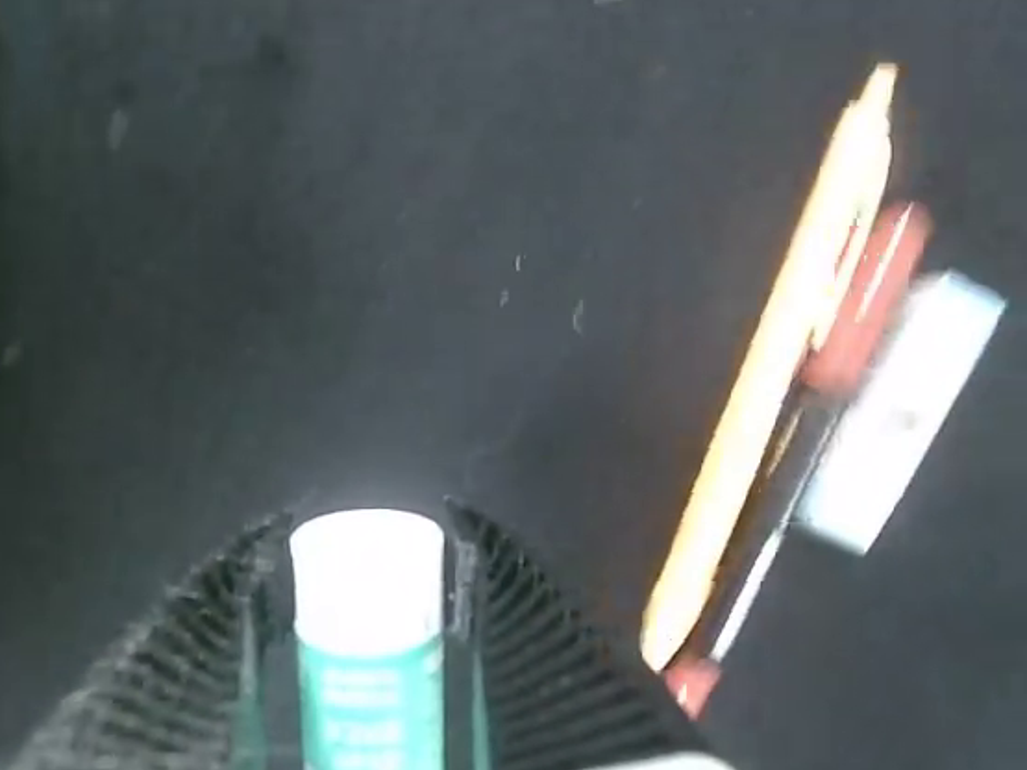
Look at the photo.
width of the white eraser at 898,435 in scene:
2 centimeters
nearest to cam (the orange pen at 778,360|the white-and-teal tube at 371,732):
the white-and-teal tube
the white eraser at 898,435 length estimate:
7 centimeters
